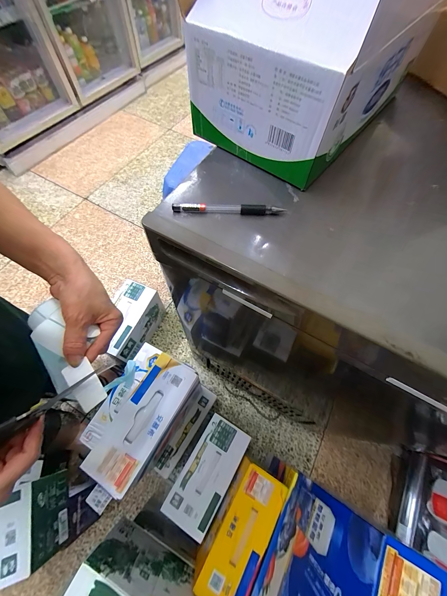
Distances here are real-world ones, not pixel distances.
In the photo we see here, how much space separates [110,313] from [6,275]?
1.348 metres

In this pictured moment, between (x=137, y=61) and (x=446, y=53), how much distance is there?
2.540 metres

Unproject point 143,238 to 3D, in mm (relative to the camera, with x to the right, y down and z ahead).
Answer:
(-455, -338, 1348)

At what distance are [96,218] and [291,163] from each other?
4.673ft

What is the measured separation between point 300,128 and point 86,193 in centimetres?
164.0

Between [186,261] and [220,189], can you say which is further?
[220,189]

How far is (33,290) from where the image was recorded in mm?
1182

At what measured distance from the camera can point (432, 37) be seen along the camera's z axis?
0.425 meters

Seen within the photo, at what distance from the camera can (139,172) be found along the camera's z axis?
62.68 inches

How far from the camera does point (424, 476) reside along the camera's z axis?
780mm

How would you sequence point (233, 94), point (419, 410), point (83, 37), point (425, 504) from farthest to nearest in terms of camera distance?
1. point (83, 37)
2. point (425, 504)
3. point (419, 410)
4. point (233, 94)

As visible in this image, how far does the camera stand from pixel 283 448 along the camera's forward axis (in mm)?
896

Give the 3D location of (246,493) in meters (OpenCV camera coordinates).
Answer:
(0.057, 0.480, 0.578)

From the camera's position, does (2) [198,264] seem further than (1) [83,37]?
No

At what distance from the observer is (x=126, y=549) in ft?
1.696

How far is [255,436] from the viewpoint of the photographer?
913 mm

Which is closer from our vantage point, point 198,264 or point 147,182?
point 198,264

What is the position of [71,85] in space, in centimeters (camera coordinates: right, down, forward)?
(-105.8, -147.8, 164.1)

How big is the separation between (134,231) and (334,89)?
1318 mm

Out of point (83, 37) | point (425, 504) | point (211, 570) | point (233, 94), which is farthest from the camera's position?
point (83, 37)

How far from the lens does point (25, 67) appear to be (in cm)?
152.9

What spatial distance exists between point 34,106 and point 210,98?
209.2 centimetres

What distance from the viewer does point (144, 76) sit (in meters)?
2.055
